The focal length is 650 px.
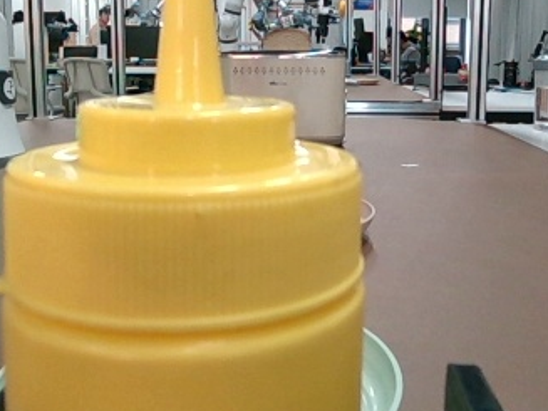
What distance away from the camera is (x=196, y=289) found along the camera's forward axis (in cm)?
8.8

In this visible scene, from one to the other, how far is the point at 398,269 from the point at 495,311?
10.4cm

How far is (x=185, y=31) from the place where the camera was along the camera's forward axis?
0.101 metres

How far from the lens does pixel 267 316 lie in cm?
9.2

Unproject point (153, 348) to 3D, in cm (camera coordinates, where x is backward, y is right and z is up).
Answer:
(-9.0, -1.6, -1.9)

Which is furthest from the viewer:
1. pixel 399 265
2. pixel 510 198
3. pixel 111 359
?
pixel 510 198

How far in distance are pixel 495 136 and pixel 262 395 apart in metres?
1.389

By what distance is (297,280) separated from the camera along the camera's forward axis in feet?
0.307

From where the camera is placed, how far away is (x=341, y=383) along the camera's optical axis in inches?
4.11

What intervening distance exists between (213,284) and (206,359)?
0.034 ft

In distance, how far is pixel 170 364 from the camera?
0.295 ft

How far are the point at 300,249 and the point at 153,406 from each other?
29 mm

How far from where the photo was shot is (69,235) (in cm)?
8.9

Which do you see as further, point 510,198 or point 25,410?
point 510,198

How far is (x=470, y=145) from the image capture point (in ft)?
4.165

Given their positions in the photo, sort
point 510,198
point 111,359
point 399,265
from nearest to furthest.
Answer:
1. point 111,359
2. point 399,265
3. point 510,198

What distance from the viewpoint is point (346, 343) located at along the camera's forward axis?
104 millimetres

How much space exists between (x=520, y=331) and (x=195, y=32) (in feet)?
1.286

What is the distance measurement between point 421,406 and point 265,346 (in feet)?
0.913

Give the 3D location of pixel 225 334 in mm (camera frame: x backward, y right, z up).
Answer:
(-91, -7, -17)

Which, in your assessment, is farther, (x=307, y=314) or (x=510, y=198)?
(x=510, y=198)

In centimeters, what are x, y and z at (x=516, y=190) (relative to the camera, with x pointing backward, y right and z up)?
(-86.3, 32.8, 2.0)

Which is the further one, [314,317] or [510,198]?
[510,198]
